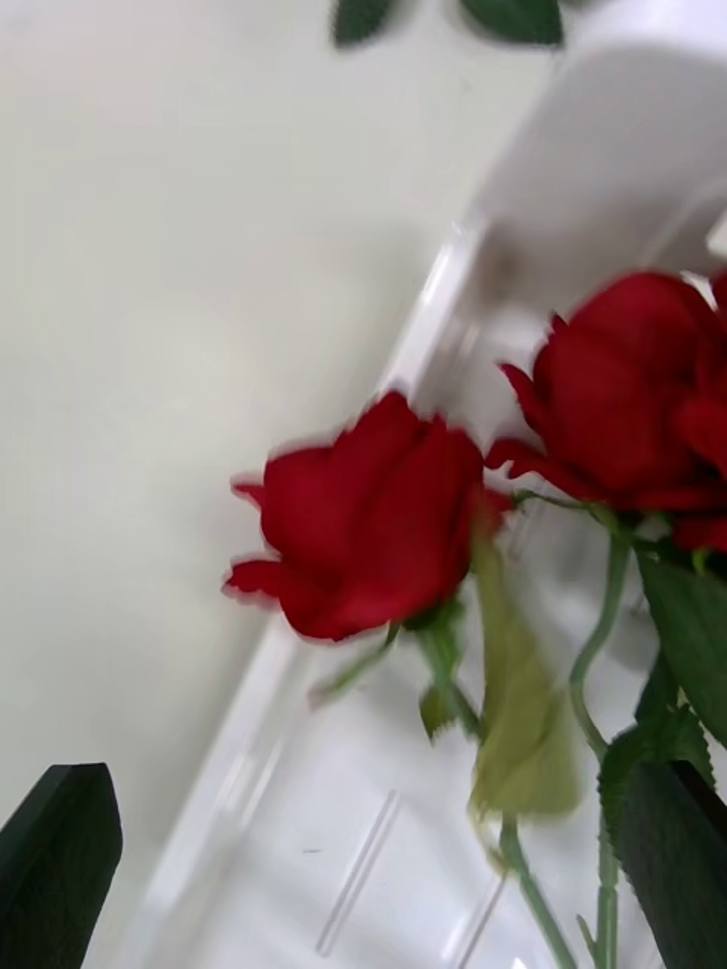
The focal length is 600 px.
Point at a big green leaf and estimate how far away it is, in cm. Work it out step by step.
Position in the image: (521, 21)
Edges: (477, 22), (561, 22)
Span in the image = 561 - 477 = 84 px
True span ≈ 3.5 cm
Depth = focal length · true span / span in the image = 600 · 3.5 / 84 = 25.0 cm
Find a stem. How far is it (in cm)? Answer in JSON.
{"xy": [511, 845], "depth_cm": 22.7}
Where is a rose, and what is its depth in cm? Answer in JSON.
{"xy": [393, 512], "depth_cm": 17.1}
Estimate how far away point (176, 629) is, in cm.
26.9
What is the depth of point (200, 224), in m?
0.281
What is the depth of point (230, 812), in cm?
23.5
